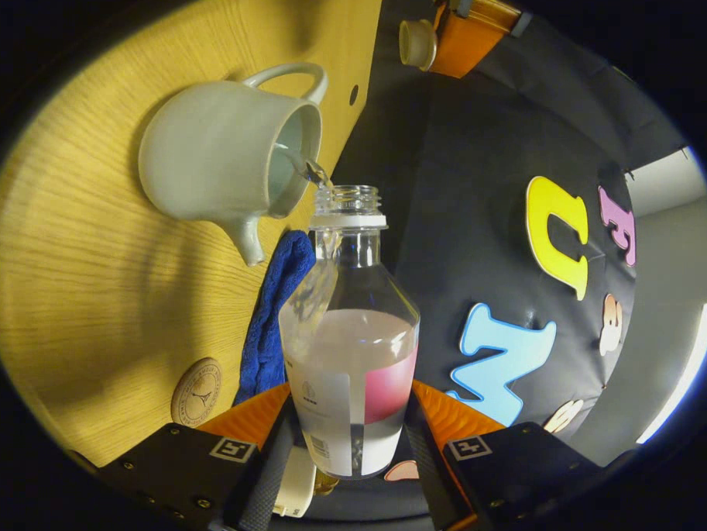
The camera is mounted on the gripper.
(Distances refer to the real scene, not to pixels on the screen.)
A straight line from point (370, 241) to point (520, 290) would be 49.7 centimeters long.
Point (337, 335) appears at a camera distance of 8.1 centimeters.
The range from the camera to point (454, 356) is 41.6 centimeters.
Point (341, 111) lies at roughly 36.4 centimeters from the camera.
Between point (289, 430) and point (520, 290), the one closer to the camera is point (289, 430).
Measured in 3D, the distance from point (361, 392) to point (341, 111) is 46.7 centimeters.
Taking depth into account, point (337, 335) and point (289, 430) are 6.7 centimeters apart.
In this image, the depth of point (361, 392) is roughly 7.9 centimeters.
